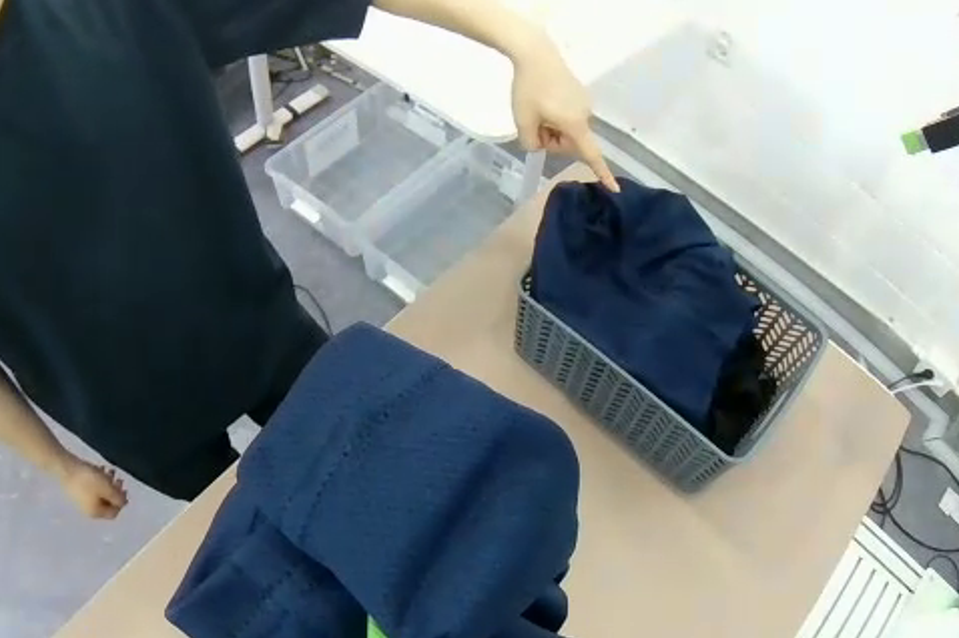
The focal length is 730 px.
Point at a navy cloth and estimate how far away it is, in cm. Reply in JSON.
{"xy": [630, 269], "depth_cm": 77.7}
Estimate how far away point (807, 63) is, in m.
1.494
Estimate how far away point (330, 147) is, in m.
2.058
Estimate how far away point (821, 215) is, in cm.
178.4
